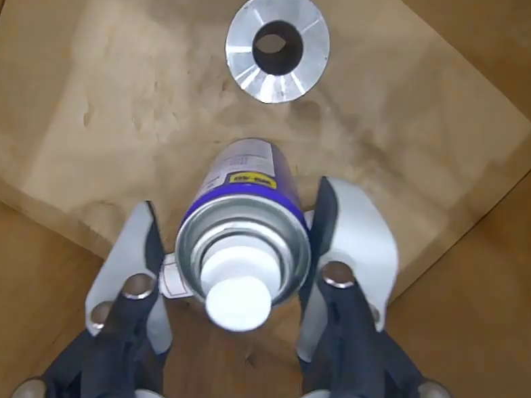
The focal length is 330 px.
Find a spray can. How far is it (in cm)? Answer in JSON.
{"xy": [243, 251], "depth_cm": 8.5}
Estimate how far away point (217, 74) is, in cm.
17.2
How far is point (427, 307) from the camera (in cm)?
19.3
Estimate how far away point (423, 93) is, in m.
0.17
